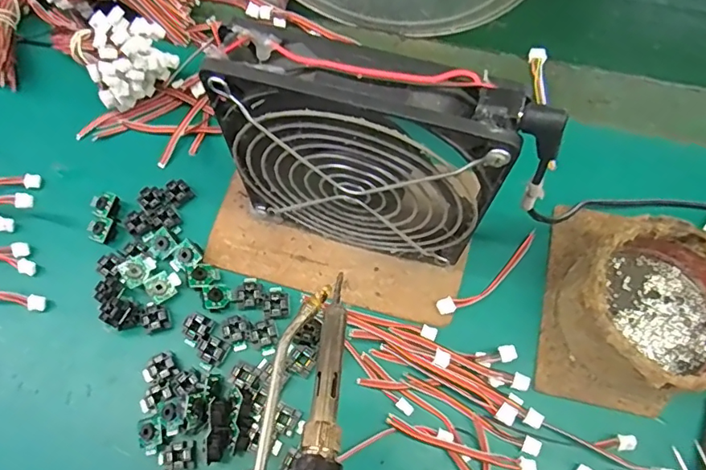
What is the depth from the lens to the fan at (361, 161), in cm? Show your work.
Edges: (199, 75), (557, 157)
Physical size across the line of sight: about 16.9 cm
Size in pixels = sqrt((557 - 199)^2 + (157 - 75)^2) = 367 px
Focal length: about 500 px
Distance from the camera = focal length * physical size / size in pixels = 500 * 16.9 / 367 = 23.0 cm
